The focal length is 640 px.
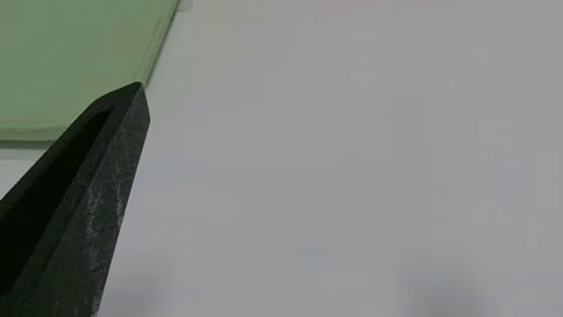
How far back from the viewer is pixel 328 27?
1.051ft

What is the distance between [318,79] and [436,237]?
100mm

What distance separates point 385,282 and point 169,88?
0.137 m

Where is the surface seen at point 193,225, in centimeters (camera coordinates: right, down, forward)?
(-3.1, 2.4, 23.6)

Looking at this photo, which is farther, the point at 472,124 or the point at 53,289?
the point at 472,124

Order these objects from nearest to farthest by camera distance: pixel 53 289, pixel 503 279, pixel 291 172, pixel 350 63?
pixel 53 289 < pixel 503 279 < pixel 291 172 < pixel 350 63

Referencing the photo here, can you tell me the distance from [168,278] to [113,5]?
176mm

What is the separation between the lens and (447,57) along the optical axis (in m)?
0.299

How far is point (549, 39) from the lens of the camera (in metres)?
0.306

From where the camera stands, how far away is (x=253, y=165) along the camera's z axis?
0.255m

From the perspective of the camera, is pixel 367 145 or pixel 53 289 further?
pixel 367 145

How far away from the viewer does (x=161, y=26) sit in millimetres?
317

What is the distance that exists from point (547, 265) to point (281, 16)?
0.185m

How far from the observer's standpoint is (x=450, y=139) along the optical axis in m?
0.259

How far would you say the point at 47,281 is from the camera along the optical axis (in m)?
0.080

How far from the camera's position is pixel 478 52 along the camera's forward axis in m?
0.301

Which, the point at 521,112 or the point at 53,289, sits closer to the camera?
the point at 53,289

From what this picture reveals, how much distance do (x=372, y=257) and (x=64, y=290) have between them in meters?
0.149

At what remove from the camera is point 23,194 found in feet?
0.294

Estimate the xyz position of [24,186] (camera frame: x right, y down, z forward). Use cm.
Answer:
(-3.5, 0.4, 9.1)

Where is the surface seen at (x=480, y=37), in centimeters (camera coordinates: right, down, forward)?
(10.0, -6.1, 30.8)

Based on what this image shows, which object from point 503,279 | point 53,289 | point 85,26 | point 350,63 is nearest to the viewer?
point 53,289

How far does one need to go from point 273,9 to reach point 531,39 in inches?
5.26
